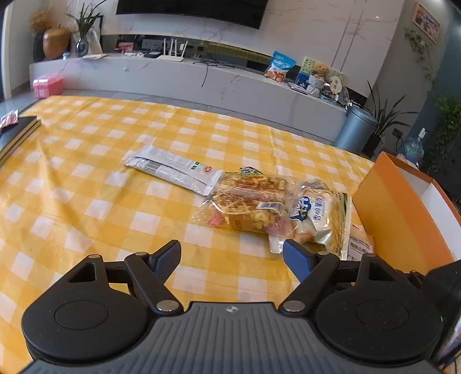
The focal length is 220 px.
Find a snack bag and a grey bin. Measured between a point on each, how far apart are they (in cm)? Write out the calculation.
Snack bag: pixel (242, 201), depth ≈ 23.3 cm
Grey bin: pixel (359, 125), depth ≈ 136.0 cm
Offset in the image plane ≈ 106.9 cm
Depth offset = 136.0 - 23.3 = 112.7 cm
Distance = sqrt(offset in the image plane^2 + depth offset^2) = sqrt(106.9^2 + 112.7^2) = 155.3 cm
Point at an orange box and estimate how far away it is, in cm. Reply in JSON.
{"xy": [412, 221], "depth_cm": 21.4}
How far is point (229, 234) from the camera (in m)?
0.244
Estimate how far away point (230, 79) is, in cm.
140.3
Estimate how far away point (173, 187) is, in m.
0.274
